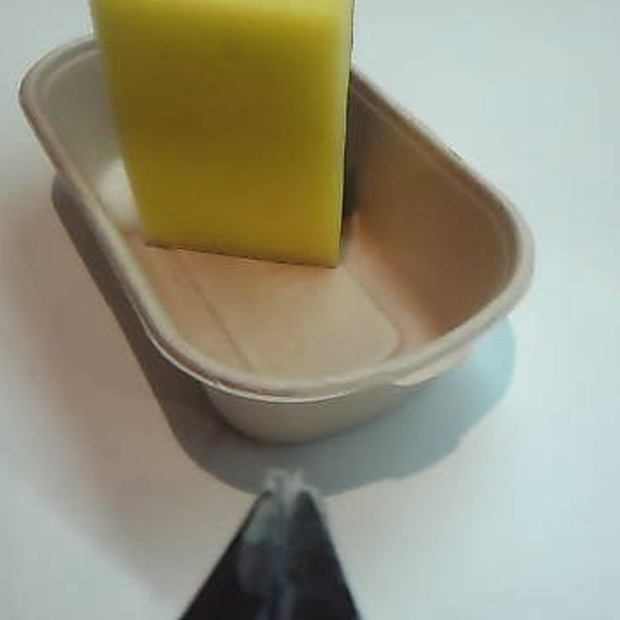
Operator: Is the closest approach of the TCP's axis to the cleaning sponge at (x=232, y=100) within 1.6 centimeters?
a. Yes b. No
Robot: b. No
Operator: Is the paper lunch box at (x=461, y=287) less than 10 centimeters away from the gripper tips or not?
a. Yes b. No
Robot: b. No
Operator: How far is the cleaning sponge at (x=232, y=100) in front of your fingers, counting only the direction they point?
a. 3.2 centimeters b. 14.7 centimeters c. 1.5 centimeters d. 6.9 centimeters
Robot: b. 14.7 centimeters
